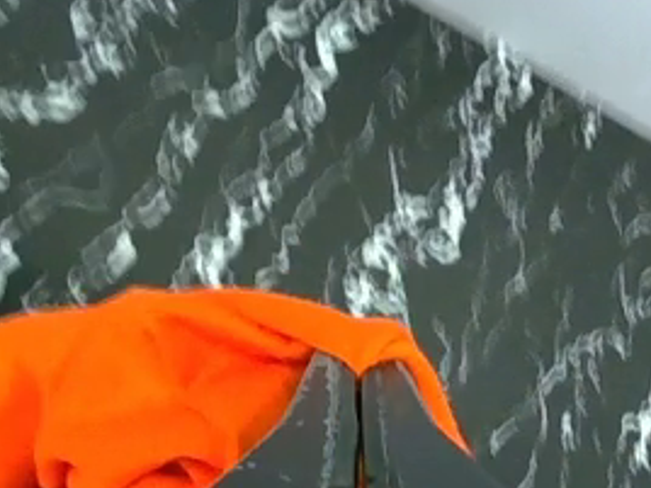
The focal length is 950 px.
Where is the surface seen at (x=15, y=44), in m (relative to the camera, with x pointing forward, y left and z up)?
(0.684, 0.219, 0.141)

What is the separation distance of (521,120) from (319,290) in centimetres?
23.9

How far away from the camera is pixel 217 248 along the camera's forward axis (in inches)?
25.27

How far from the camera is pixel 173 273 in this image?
2.055 feet

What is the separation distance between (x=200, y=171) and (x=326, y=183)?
9.1 cm

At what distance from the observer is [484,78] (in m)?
0.774

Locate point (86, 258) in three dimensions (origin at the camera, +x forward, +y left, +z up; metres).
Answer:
(0.617, 0.153, -0.009)

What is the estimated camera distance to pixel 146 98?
68.7 cm

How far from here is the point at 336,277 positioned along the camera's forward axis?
0.653 meters

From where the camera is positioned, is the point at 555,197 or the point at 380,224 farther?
the point at 555,197

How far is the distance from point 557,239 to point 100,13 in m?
0.381

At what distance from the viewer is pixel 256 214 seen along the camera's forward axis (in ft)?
2.171

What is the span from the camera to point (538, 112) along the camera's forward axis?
0.770 m

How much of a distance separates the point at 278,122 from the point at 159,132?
88mm

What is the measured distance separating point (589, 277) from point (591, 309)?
2.6 cm

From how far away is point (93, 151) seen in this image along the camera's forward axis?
25.84 inches

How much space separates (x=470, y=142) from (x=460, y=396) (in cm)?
21.2

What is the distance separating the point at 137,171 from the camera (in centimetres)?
65.7

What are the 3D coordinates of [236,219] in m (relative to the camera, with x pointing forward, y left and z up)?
(0.657, 0.060, 0.017)

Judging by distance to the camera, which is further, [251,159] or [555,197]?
[555,197]
